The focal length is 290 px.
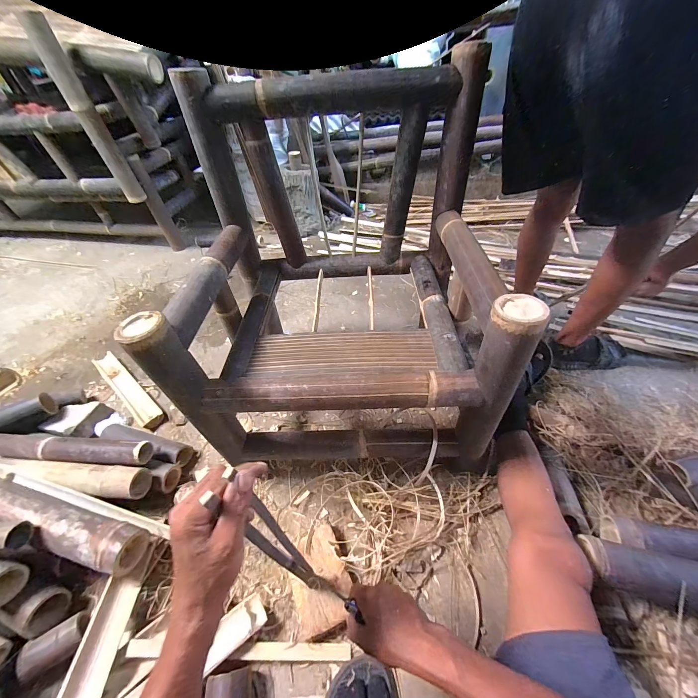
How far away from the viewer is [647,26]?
15.96 inches

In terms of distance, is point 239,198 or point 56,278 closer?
point 239,198

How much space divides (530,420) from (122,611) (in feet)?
3.282

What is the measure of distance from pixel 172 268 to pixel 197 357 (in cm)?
80.0

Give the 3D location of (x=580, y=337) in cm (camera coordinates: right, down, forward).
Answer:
(69.2, -3.5, 87.7)

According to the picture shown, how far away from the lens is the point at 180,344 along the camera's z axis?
0.502 meters

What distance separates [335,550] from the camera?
61.3 cm

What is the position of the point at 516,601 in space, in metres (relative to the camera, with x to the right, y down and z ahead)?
(0.265, 0.401, 0.466)

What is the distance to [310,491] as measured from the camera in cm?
73.3

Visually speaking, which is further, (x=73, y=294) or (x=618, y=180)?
(x=73, y=294)

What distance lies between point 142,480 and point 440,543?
69.4 cm

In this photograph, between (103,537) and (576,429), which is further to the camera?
(576,429)

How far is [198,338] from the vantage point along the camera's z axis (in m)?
1.140

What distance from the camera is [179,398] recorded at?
0.514 meters

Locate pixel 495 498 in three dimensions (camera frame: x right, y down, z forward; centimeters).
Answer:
(34.4, 35.0, 69.0)

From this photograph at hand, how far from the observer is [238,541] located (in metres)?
0.276

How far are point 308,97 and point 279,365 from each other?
1.834 ft

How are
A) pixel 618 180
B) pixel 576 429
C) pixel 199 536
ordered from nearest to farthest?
pixel 199 536
pixel 618 180
pixel 576 429

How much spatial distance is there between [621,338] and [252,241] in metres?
1.184

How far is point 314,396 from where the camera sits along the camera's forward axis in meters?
0.538

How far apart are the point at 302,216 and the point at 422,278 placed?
44.37 inches

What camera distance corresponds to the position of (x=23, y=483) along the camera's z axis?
25.89 inches

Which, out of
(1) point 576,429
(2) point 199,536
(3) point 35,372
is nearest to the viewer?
(2) point 199,536
